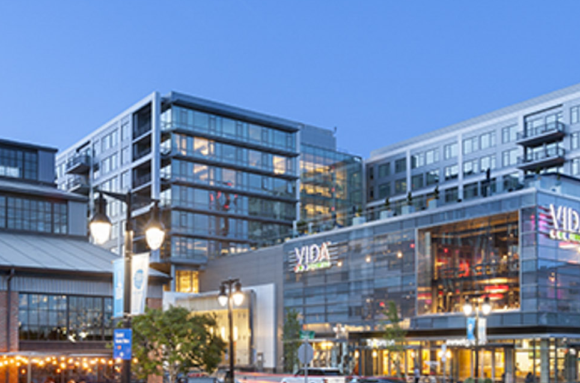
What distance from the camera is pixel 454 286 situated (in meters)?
60.6

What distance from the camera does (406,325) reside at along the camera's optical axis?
61432mm

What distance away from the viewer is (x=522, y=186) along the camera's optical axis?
5586 centimetres

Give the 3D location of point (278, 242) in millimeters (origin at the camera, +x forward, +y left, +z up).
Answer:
(79419, 1263, -5639)

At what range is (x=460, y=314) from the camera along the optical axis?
58.9 metres

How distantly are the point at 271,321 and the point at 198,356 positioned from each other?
49595 mm

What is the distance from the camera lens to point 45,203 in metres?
39.5

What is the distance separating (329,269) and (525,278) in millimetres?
21297

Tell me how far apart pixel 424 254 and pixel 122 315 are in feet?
157

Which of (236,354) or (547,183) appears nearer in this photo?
(547,183)

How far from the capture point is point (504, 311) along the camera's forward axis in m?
55.6

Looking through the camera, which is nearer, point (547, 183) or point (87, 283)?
point (87, 283)

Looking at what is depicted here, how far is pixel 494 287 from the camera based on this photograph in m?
57.4

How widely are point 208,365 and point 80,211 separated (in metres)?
18.0

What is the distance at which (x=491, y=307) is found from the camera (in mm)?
55064

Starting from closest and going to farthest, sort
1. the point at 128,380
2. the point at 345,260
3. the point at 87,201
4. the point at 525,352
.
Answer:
1. the point at 128,380
2. the point at 87,201
3. the point at 525,352
4. the point at 345,260

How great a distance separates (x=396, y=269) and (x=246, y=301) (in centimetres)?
1821

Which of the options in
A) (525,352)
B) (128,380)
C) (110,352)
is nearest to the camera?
(128,380)

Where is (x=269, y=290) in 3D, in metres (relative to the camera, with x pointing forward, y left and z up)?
(73.96, 2.10, -10.24)

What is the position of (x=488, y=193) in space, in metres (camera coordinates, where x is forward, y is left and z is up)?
(58.56, -15.80, -0.21)

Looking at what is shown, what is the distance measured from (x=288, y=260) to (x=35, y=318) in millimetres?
44942

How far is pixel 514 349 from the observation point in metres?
55.4

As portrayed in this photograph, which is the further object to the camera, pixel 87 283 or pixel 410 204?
pixel 410 204
